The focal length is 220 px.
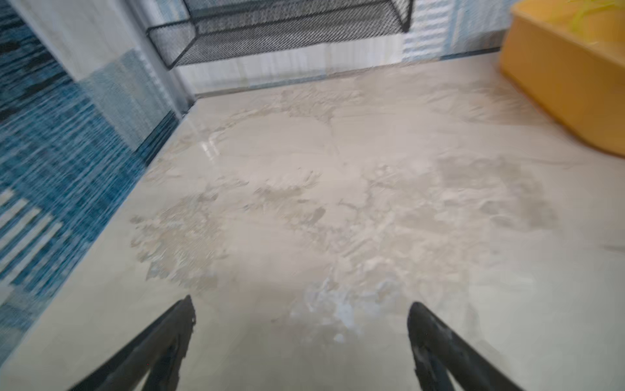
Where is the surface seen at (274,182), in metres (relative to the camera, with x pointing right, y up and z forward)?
(-0.028, 0.007, 0.243)

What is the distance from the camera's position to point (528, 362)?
118 mm

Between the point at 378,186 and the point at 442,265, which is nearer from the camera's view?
the point at 442,265

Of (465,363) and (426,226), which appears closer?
(465,363)

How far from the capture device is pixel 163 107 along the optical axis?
0.44 meters

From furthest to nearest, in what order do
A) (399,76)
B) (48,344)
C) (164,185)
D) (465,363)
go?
(399,76), (164,185), (48,344), (465,363)

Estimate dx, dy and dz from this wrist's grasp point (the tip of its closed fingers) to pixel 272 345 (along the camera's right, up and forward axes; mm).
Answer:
(-17, -46, 51)

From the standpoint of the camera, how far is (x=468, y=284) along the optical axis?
0.15 meters

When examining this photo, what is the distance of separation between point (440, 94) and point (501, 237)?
0.20 metres

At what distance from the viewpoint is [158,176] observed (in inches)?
11.41

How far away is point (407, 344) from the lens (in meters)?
0.13

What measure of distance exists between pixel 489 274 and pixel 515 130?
0.548 ft

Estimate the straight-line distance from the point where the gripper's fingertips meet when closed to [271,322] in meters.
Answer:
0.07

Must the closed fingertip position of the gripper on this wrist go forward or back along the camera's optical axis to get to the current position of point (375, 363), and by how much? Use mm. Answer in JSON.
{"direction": "forward", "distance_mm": 35}

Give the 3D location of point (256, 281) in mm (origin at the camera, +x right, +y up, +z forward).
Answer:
(-35, -69, 175)

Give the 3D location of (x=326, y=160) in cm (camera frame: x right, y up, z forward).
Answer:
(3.0, 3.1, 25.1)

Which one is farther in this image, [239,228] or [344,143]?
[344,143]

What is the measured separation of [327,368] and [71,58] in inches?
17.36

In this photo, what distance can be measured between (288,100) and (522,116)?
0.979 feet

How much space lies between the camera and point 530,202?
17.6 centimetres

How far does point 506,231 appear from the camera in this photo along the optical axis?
0.17 m

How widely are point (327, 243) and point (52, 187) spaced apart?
33.0 centimetres

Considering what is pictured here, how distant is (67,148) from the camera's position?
0.28m

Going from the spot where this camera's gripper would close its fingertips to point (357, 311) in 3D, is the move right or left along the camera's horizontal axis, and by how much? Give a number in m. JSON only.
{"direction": "right", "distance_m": 0.040}

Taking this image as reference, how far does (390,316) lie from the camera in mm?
143

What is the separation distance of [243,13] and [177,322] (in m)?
0.43

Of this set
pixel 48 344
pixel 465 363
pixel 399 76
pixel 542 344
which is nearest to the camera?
pixel 465 363
